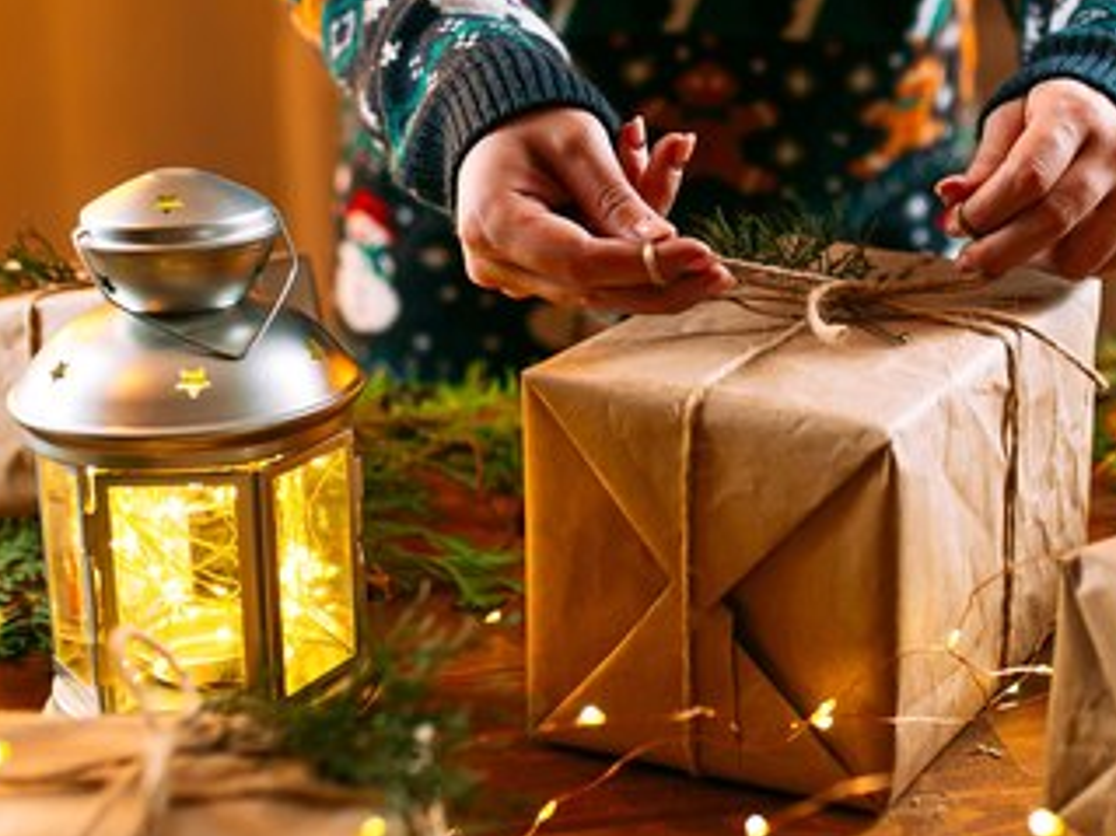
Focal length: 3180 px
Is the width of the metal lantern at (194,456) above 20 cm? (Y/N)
N
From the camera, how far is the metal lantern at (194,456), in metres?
1.24 m
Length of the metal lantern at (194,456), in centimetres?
21 cm
